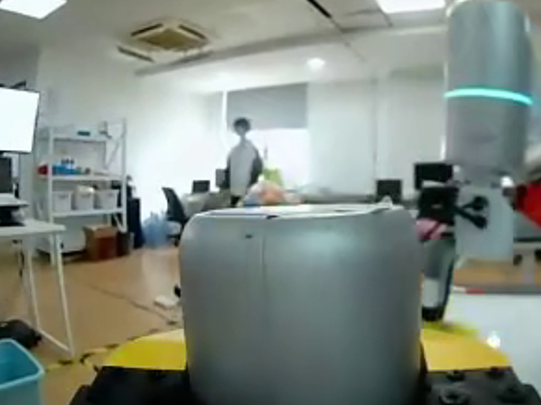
* **pixel (52, 220)-pixel (536, 12) closer to camera:** pixel (536, 12)
* **camera range to pixel (0, 222) (metres):** 1.76
* **pixel (497, 294) depth from viewpoint (metres):** 0.69
* **camera-to-pixel (469, 10) distance (metres):** 0.34
